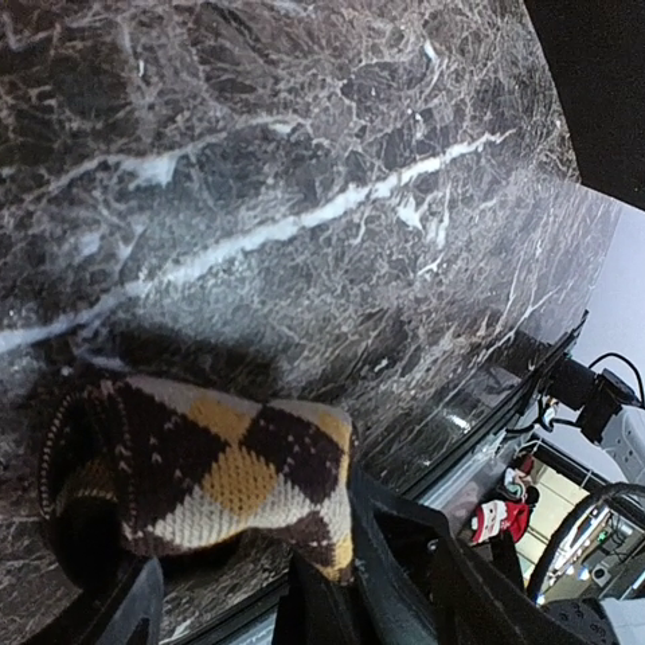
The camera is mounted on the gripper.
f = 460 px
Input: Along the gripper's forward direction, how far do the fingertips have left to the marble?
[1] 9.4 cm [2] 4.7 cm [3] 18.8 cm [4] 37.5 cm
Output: 2
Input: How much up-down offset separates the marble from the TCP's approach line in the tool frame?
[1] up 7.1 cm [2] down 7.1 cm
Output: 1
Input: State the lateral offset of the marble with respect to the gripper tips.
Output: Left 0.8 cm
